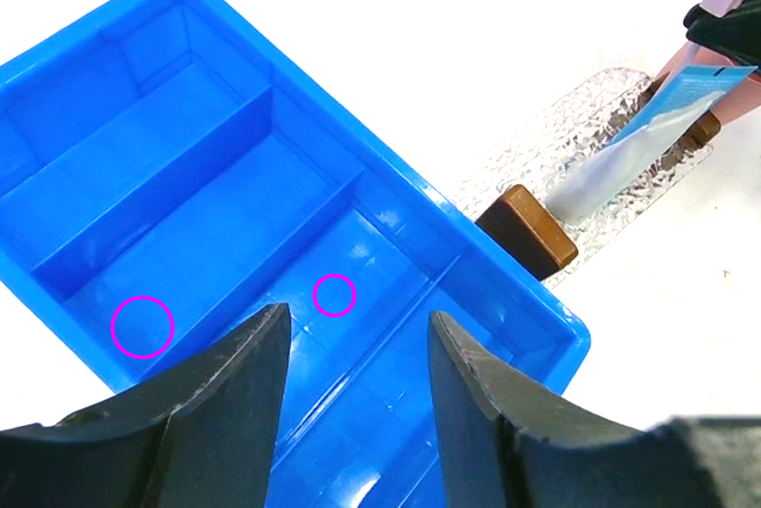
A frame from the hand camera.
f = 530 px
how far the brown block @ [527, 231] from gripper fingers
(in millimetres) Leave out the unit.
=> 208
